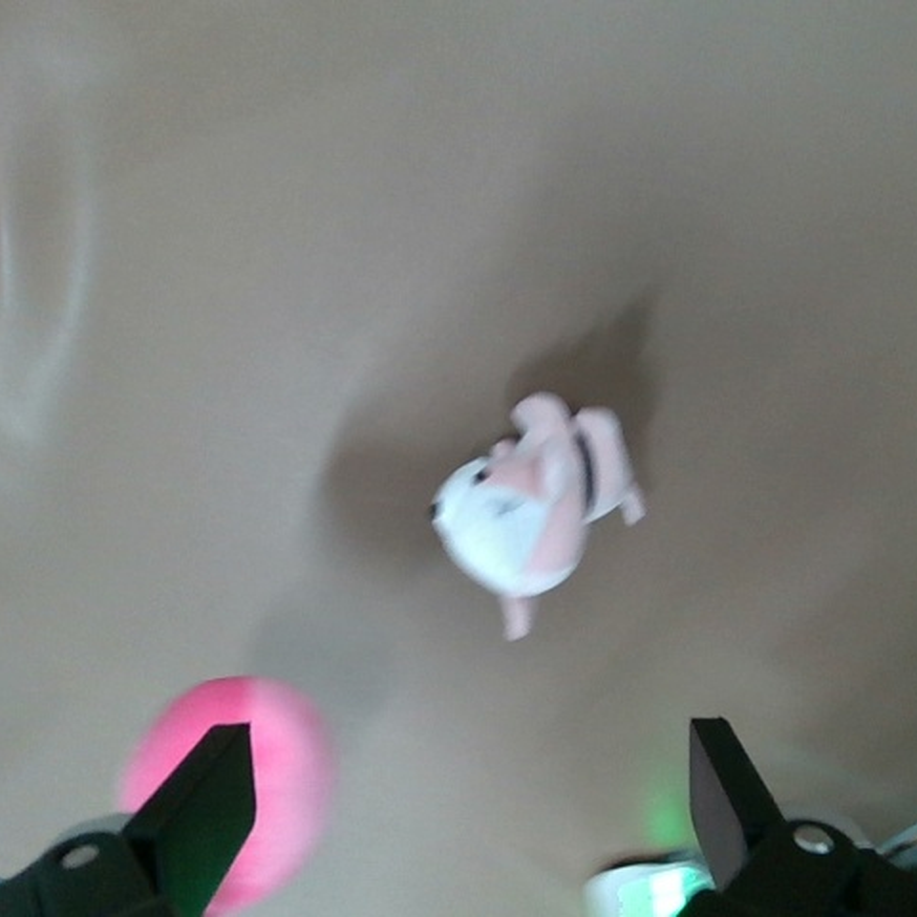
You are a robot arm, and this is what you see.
forward end effector travel left to the small pale pink-and-white puppy plush at (512, 511): 354 mm
side shift to align with the small pale pink-and-white puppy plush at (512, 511): Right 9 mm
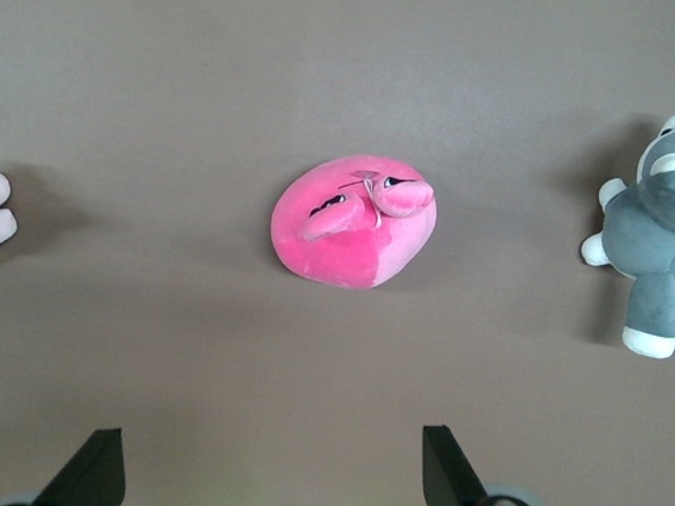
forward end effector travel left to the pink toy at (354, 218): 316 mm
side shift to align with the pink toy at (354, 218): Right 58 mm
